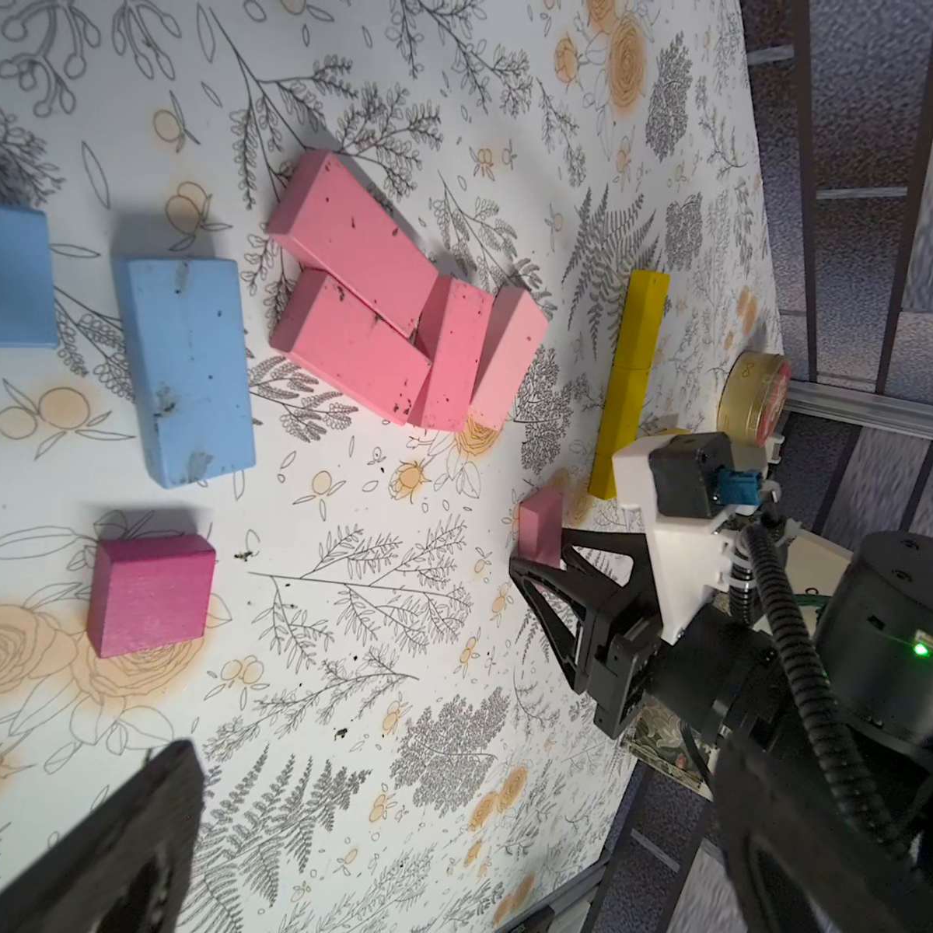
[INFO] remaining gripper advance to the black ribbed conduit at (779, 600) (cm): 5.8
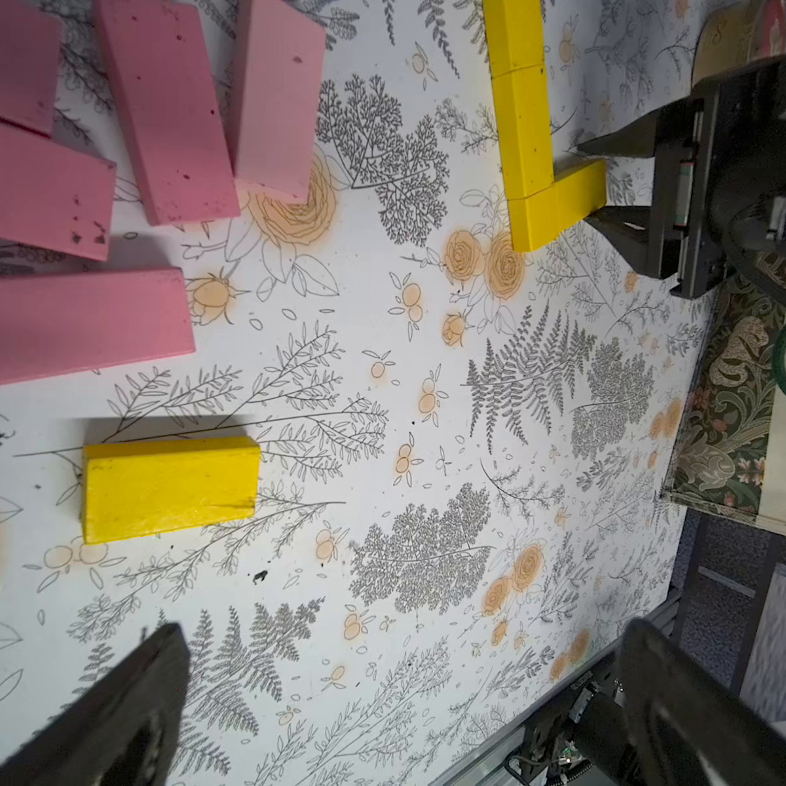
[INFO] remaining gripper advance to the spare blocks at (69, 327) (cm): 6.8
